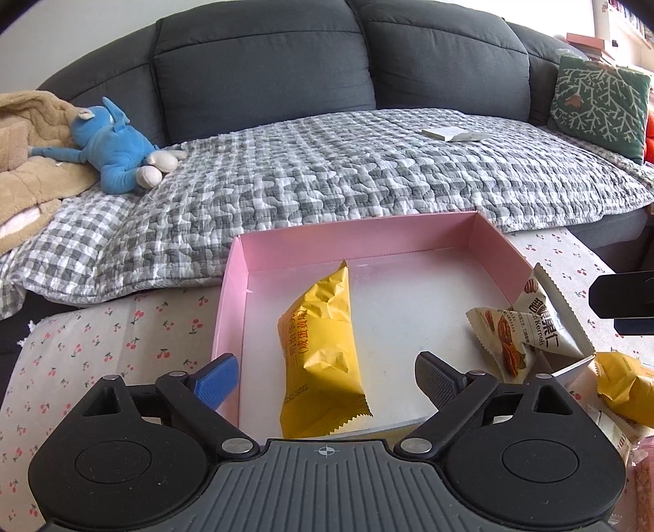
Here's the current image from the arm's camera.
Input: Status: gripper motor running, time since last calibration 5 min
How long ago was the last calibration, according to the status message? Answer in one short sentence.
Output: The last calibration was 5 minutes ago.
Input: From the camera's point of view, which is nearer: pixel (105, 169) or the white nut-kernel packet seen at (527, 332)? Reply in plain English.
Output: Should be the white nut-kernel packet seen at (527, 332).
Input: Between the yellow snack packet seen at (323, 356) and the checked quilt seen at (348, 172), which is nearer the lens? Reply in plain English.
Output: I'd say the yellow snack packet.
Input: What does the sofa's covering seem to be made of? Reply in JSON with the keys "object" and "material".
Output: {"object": "sofa covering", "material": "fabric"}
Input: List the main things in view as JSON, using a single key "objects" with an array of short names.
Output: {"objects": ["black gripper", "pink box", "yellow snack packets", "white snack packet", "blue plush toy", "checked quilt", "dark grey sofa", "green cushion"]}
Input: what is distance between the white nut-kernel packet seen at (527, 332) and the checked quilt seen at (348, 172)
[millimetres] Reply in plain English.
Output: Best guess: 264 millimetres.
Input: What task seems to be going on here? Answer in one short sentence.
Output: The gripper seems to be moving snack packets into or out of an open box.
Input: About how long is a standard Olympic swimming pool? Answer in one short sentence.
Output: A standard Olympic swimming pool is 50 metres long.
